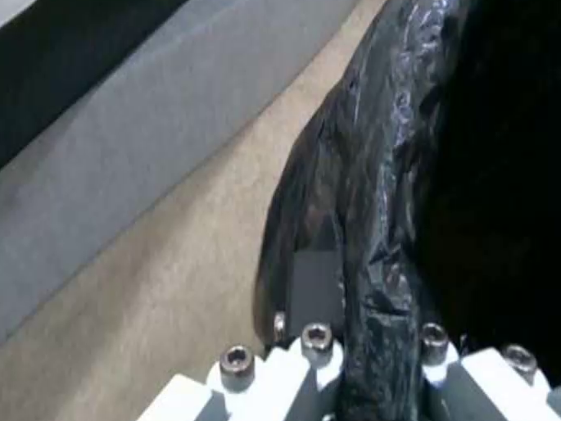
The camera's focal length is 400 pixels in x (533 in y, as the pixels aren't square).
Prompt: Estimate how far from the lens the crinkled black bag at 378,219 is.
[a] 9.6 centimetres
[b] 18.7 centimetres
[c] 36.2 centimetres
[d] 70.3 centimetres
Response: a

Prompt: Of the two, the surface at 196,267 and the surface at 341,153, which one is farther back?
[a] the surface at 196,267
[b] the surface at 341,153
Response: a

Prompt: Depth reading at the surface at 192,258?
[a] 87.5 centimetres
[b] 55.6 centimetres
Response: b

